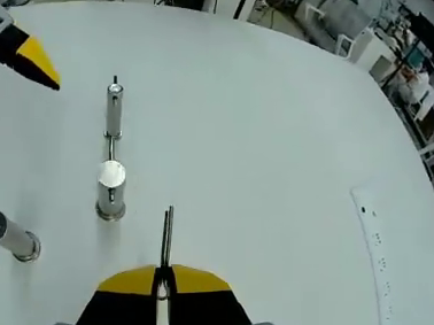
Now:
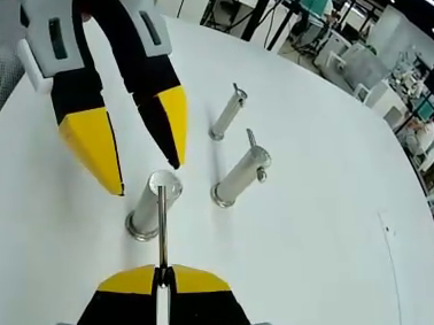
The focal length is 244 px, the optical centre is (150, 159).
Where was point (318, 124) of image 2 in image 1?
[269, 92]
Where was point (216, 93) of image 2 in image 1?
[125, 83]
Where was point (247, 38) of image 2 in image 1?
[199, 6]
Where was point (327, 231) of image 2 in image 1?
[265, 231]
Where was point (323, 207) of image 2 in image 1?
[261, 200]
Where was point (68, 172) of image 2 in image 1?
out of view
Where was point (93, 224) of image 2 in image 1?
out of view
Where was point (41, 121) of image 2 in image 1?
out of view
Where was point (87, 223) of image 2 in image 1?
out of view
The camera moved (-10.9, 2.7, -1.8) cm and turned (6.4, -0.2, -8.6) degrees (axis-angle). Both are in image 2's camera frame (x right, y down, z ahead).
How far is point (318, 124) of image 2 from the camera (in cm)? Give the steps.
In image 1: (269, 92)
Lens distortion: too large to triangulate
Estimated depth ≈ 36.8 cm
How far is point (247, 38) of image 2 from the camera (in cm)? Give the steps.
In image 1: (199, 6)
Lens distortion: too large to triangulate
Estimated depth ≈ 74.1 cm
